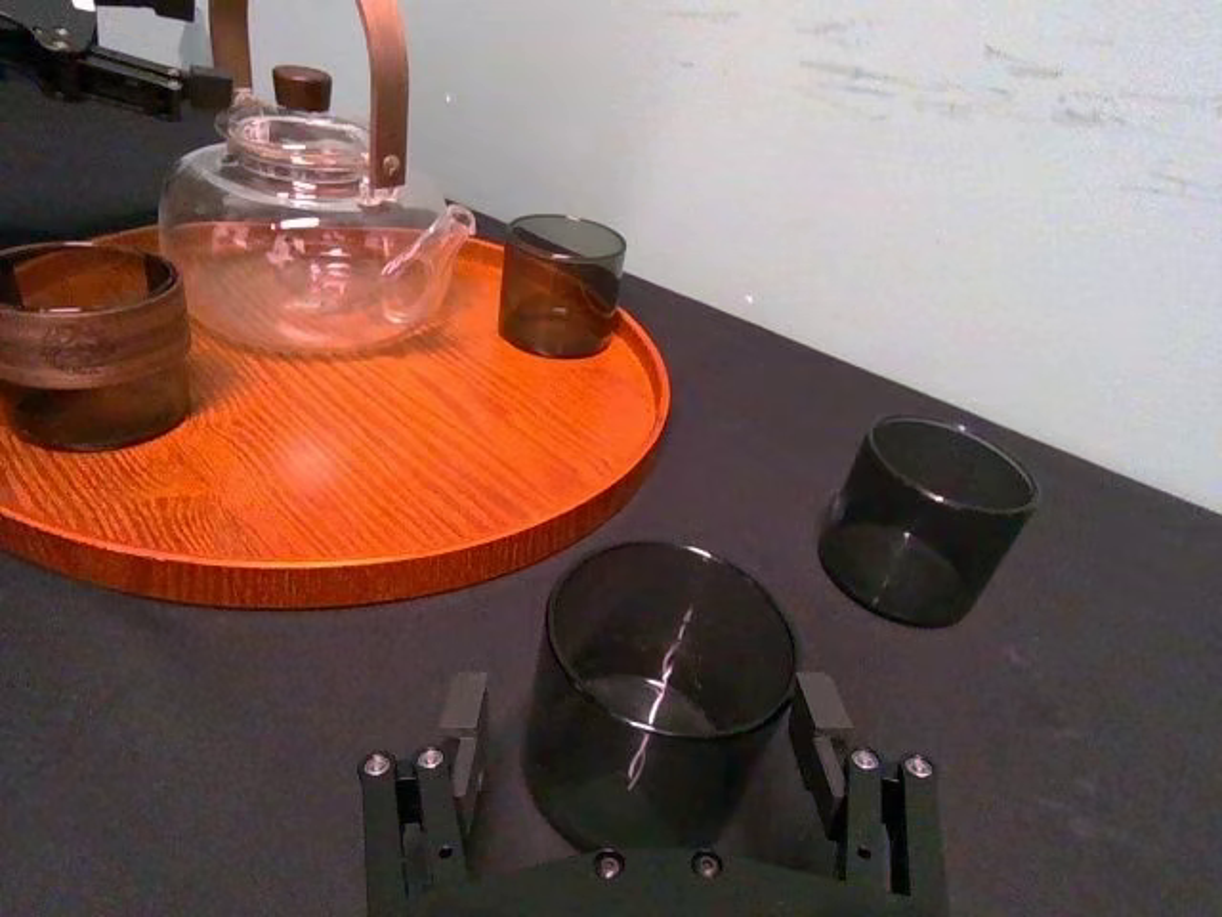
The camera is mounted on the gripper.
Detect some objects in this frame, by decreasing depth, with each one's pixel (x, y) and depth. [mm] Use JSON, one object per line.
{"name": "brown glass cup", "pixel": [562, 279], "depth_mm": 391}
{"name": "clear glass teapot", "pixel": [306, 230], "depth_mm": 336}
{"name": "round wooden tray", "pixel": [451, 457], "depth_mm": 324}
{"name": "dark glass cup", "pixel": [925, 512], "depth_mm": 268}
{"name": "brown glass cup", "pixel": [94, 339], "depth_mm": 258}
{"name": "dark glass cup", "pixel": [665, 671], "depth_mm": 235}

